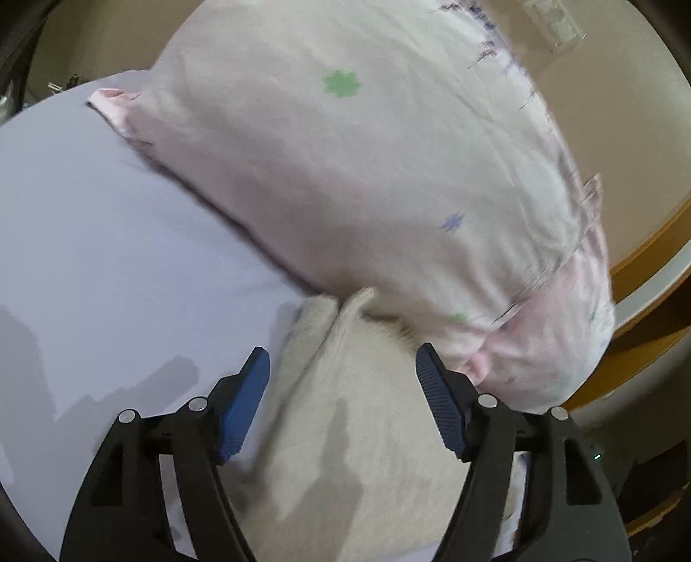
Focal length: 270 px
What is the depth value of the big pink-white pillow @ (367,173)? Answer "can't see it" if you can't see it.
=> About 19.7 cm from the camera.
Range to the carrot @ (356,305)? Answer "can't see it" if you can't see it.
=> can't see it
